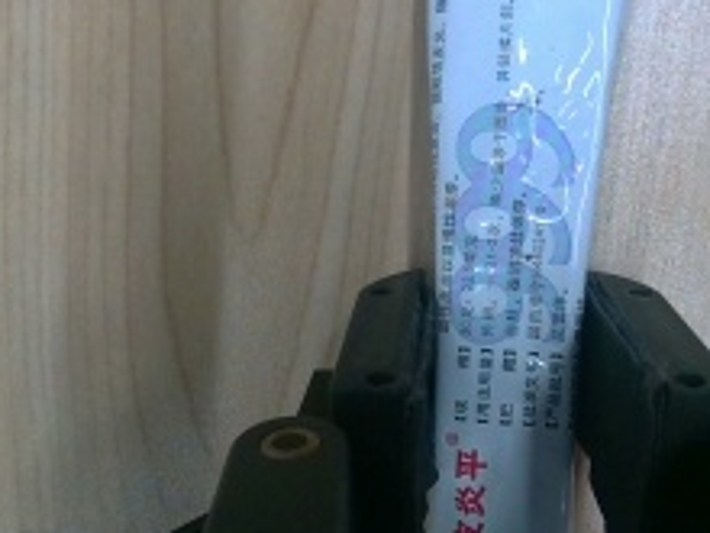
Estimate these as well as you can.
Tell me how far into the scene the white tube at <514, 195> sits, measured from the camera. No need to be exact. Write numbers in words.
eighty-three millimetres
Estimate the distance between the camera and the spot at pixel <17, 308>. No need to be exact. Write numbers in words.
one hundred fifteen millimetres
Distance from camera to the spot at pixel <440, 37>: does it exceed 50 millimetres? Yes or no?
yes
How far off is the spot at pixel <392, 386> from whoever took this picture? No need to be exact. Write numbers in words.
seventy-two millimetres
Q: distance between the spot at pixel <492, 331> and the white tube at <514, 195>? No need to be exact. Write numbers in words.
seventeen millimetres
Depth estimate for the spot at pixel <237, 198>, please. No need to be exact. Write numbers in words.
one hundred nine millimetres
